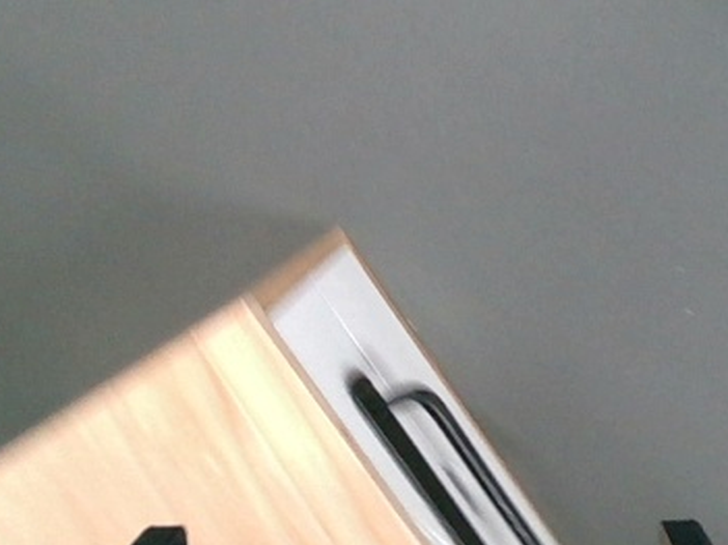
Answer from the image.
The distance between the lens and the surface at column 364, row 13 is 54.6 cm.
From the lens, the surface at column 619, row 112 is about 52.8 cm away.
The straight-line distance between the surface at column 169, row 330 and the handle near column 461, row 496 is 26.9 cm.
The handle near column 461, row 496 lies at roughly 47.1 cm from the camera.
A string stretched from the surface at column 225, row 330 to the surface at column 619, row 112 would measure 30.7 cm.
